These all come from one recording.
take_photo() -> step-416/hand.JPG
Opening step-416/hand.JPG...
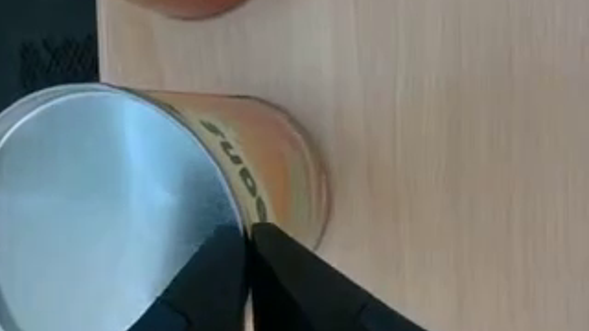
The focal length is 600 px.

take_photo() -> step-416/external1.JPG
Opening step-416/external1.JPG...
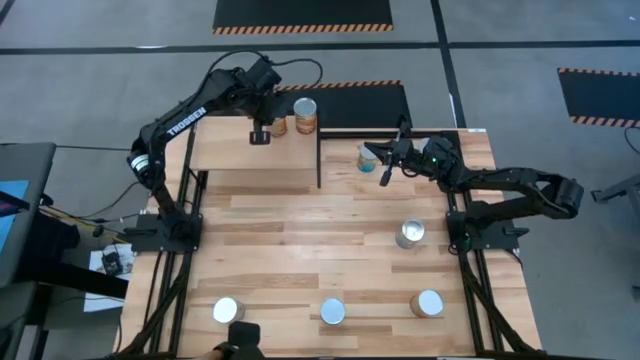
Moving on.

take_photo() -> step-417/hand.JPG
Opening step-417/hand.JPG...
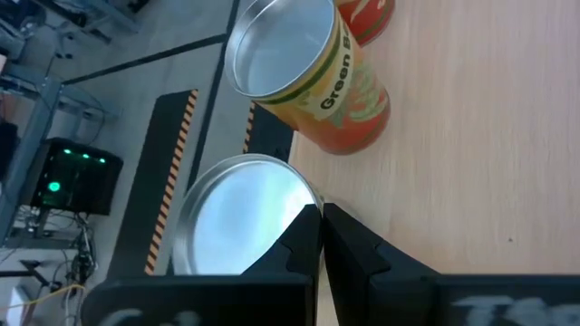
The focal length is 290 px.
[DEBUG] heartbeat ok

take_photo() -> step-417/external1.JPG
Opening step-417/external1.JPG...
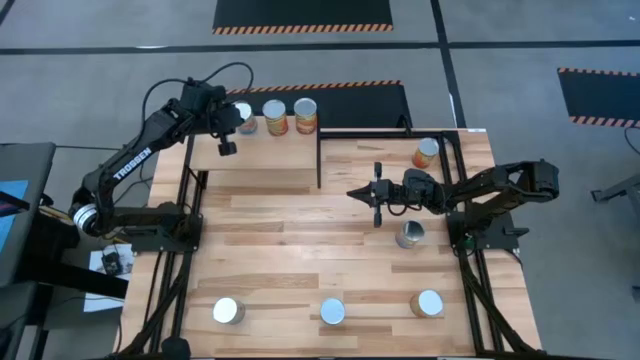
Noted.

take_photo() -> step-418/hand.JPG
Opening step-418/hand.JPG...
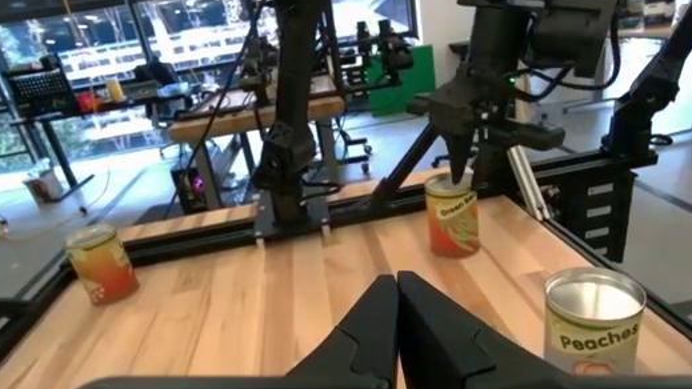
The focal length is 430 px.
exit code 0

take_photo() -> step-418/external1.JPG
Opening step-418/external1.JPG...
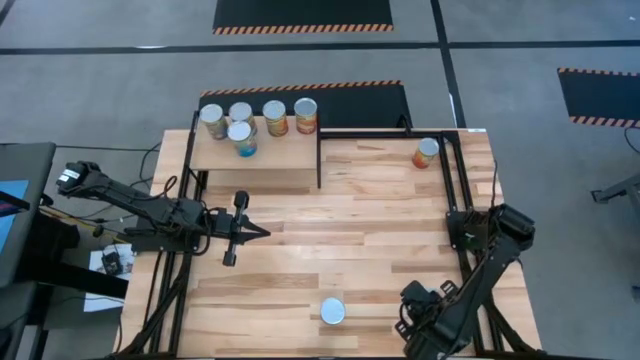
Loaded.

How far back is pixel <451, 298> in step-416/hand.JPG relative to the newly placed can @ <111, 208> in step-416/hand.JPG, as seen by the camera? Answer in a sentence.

Pixel <451, 298> in step-416/hand.JPG is farther by 8 cm.

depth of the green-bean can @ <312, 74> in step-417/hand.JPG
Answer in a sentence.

I'd estimate 14 cm.

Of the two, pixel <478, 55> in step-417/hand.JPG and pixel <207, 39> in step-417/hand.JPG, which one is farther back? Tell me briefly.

Pixel <207, 39> in step-417/hand.JPG.

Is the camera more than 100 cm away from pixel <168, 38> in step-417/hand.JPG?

Yes.

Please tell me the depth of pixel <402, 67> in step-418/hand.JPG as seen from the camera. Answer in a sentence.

Pixel <402, 67> in step-418/hand.JPG sits about 188 cm away.

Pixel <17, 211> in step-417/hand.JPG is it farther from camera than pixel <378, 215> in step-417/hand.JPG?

Yes.

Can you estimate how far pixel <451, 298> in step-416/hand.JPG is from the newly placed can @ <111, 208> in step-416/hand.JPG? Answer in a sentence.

That's roughly 12 cm.

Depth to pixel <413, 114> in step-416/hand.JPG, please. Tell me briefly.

19 cm from the camera.

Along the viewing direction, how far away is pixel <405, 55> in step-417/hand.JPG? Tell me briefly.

Close to 22 cm.

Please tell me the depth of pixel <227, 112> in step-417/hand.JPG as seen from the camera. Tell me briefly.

Around 177 cm.

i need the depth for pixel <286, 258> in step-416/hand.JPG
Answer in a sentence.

I'd estimate 9 cm.

